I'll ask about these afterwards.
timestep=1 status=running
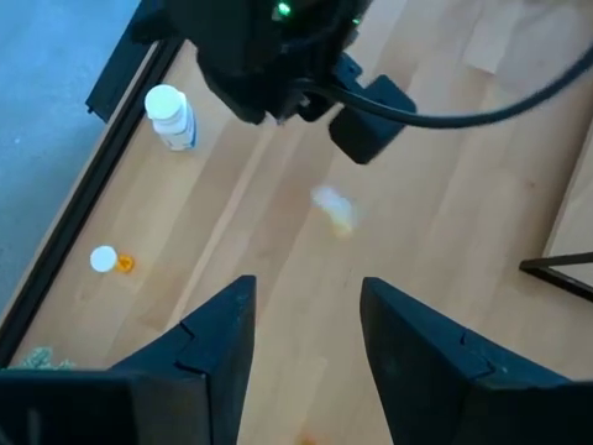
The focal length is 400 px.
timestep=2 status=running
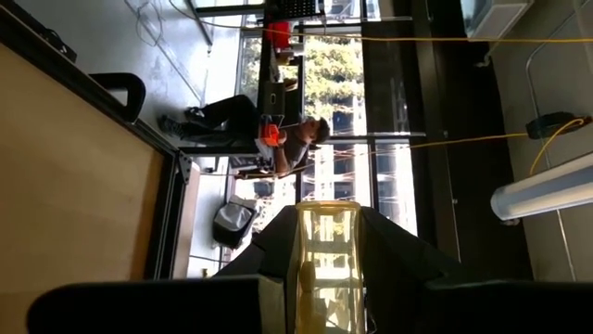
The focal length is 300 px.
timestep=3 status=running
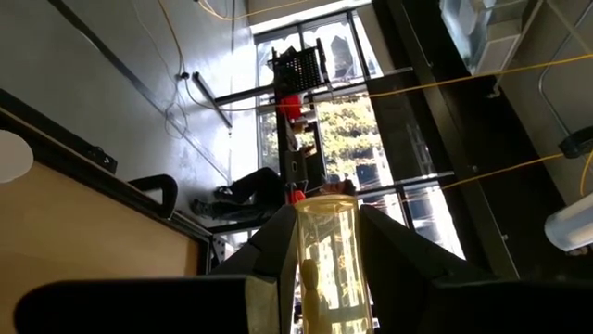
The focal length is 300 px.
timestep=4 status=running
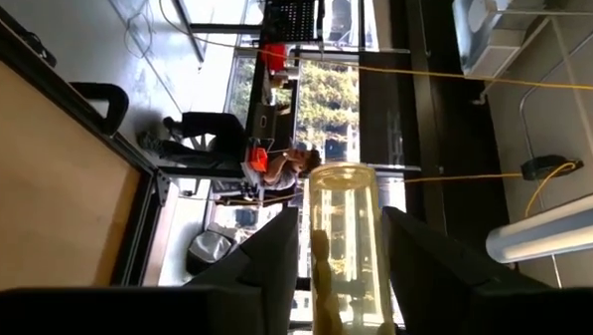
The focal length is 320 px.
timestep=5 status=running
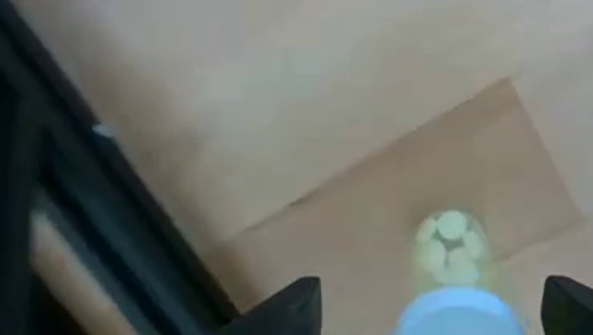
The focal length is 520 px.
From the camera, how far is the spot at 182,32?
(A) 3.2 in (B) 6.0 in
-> (B) 6.0 in
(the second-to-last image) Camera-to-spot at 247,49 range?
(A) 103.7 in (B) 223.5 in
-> (A) 103.7 in
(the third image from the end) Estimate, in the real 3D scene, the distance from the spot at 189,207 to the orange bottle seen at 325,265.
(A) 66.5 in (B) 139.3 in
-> (A) 66.5 in
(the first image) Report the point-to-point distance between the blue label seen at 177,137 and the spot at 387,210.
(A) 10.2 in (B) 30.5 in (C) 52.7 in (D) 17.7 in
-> (A) 10.2 in
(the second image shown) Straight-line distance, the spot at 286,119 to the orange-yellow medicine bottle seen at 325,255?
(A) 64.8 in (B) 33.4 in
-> (A) 64.8 in
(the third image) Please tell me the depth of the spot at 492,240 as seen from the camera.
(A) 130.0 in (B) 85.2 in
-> (B) 85.2 in
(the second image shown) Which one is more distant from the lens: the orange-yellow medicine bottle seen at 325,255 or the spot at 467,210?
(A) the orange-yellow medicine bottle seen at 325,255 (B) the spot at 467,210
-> (B) the spot at 467,210
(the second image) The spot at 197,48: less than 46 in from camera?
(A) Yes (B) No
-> (B) No
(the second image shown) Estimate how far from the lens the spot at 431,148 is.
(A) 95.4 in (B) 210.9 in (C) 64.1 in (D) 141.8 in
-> (A) 95.4 in
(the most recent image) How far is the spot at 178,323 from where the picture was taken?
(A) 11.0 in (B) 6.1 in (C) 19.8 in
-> (B) 6.1 in
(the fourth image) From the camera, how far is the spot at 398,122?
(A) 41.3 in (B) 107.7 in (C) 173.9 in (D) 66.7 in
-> (B) 107.7 in
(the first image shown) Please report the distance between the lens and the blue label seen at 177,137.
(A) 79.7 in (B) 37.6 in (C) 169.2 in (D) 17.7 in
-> (D) 17.7 in
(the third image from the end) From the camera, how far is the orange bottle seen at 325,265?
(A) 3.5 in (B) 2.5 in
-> (A) 3.5 in
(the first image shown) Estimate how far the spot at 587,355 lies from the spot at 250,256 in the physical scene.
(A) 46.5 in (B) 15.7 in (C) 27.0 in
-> (B) 15.7 in
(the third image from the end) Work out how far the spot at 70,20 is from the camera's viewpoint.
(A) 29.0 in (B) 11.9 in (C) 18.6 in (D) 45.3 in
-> (D) 45.3 in
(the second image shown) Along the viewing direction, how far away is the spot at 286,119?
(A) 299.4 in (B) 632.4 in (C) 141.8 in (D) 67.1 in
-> (D) 67.1 in
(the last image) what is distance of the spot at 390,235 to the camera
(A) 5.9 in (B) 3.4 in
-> (A) 5.9 in
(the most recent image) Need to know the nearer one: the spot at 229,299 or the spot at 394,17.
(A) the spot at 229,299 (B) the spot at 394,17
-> (B) the spot at 394,17
